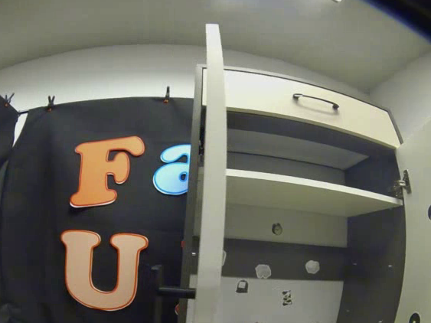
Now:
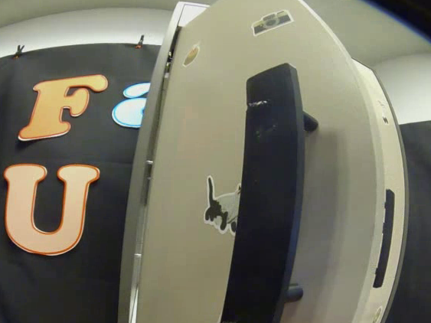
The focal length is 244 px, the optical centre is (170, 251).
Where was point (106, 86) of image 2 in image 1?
[144, 149]
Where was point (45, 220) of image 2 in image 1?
[102, 281]
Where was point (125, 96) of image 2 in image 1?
[162, 160]
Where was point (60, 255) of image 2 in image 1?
[117, 310]
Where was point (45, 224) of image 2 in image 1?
[102, 285]
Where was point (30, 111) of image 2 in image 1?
[76, 176]
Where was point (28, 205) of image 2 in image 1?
[86, 268]
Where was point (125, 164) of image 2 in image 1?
[171, 232]
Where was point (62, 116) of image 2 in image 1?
[107, 183]
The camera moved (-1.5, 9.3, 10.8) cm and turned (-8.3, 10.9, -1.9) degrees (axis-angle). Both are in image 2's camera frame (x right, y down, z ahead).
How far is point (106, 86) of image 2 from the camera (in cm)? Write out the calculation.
Same point in image 1: (144, 149)
Lens distortion: too large to triangulate
Depth by eye ≈ 62.6 cm
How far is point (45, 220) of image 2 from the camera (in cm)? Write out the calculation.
Same point in image 1: (102, 281)
Lens distortion: too large to triangulate
Depth by eye ≈ 66.1 cm
